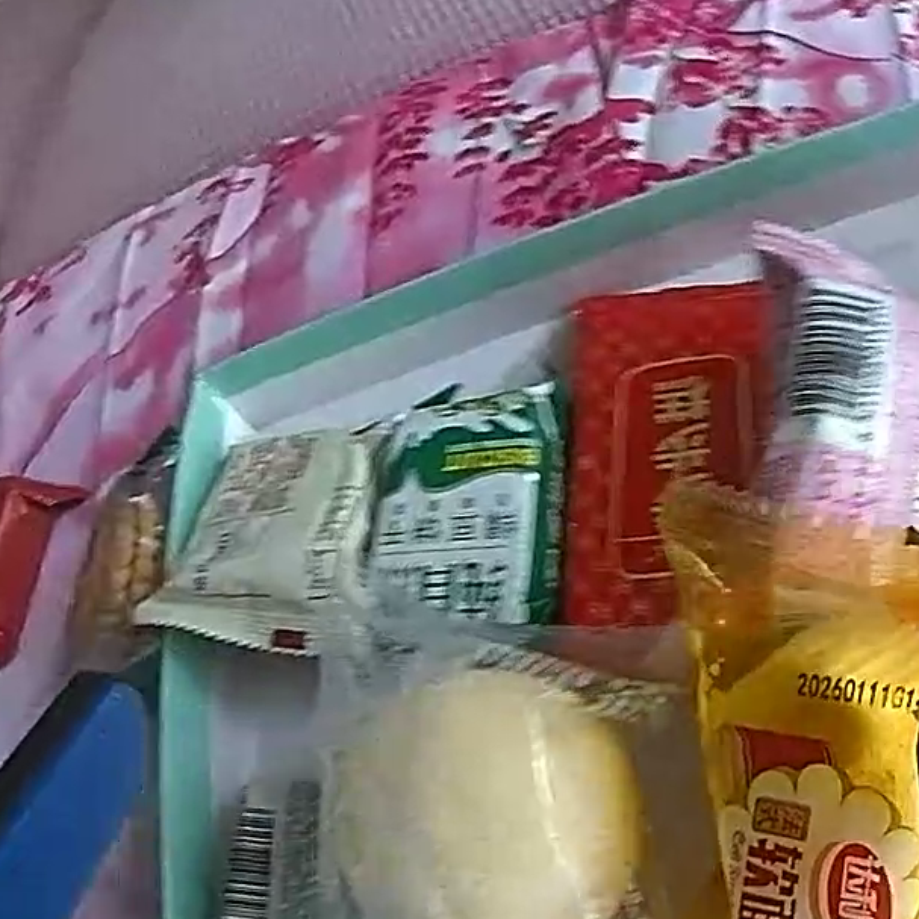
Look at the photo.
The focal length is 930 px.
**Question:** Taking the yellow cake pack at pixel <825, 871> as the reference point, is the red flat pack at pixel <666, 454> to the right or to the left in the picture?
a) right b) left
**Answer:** b)

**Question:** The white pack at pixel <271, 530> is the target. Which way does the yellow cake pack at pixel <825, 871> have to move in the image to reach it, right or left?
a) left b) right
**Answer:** a)

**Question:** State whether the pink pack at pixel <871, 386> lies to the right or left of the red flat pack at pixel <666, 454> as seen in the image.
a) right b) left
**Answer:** a)

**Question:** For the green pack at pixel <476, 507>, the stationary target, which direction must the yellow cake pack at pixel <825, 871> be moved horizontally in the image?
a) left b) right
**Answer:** a)

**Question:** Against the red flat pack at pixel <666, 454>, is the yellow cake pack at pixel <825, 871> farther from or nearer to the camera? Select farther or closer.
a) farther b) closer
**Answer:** b)

